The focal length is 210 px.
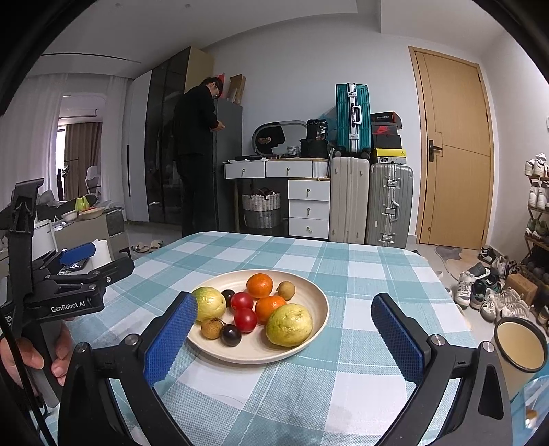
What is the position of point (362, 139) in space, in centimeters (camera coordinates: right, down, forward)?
(68.2, -86.5, 162.4)

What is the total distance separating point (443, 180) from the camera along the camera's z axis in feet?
6.07

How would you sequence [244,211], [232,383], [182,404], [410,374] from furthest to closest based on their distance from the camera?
1. [244,211]
2. [232,383]
3. [182,404]
4. [410,374]

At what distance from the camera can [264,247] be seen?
1.920ft

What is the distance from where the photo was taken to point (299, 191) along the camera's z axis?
185.7 centimetres

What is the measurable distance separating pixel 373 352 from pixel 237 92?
111.60 inches

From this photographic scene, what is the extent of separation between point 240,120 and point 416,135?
6.648 ft

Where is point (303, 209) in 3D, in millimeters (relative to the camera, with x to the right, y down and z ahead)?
(166, -252, 1911)

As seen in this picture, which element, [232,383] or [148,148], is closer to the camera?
[232,383]

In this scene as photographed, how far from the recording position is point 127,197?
2757mm

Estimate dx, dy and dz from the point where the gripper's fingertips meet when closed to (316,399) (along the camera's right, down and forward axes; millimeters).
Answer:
(32, 131, 39)

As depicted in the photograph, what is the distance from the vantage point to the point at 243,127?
7.535 feet

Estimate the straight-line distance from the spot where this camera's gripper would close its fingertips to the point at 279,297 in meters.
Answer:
0.16

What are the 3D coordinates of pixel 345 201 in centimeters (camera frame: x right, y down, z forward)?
(52.2, -31.0, 175.5)

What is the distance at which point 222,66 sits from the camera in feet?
7.00

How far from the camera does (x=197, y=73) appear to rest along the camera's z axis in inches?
78.58

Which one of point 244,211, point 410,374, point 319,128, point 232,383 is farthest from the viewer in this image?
point 244,211

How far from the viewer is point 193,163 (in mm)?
1658

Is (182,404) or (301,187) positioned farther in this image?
(301,187)

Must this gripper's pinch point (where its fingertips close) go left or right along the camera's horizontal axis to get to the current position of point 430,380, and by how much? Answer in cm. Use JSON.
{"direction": "right", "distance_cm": 4.4}

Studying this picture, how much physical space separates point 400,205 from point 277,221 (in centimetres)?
118.4

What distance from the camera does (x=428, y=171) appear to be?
188.1cm

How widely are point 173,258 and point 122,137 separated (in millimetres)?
3624

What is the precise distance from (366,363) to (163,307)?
0.32m

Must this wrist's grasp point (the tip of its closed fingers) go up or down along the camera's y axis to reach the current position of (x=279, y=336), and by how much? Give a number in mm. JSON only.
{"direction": "down", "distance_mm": 73}

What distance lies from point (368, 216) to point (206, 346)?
1.75m

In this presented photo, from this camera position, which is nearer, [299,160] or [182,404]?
[182,404]
